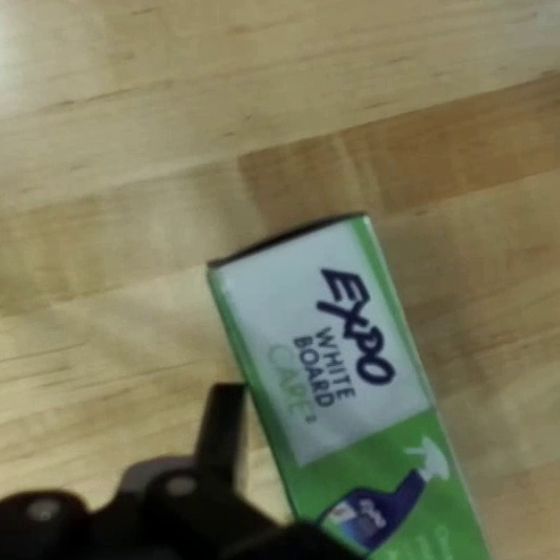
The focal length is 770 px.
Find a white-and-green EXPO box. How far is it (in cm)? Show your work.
Pixel: (352, 400)
Edges: (271, 445), (431, 388)
Apparent span = √((431 - 271)² + (445 - 388)²) = 170 px
True span ≈ 3.4 cm
Distance from the camera = focal length × true span / apparent span = 770 × 3.4 / 170 = 15.4 cm
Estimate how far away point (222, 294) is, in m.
0.16
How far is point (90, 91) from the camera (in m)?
0.21
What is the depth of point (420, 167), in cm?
21.9
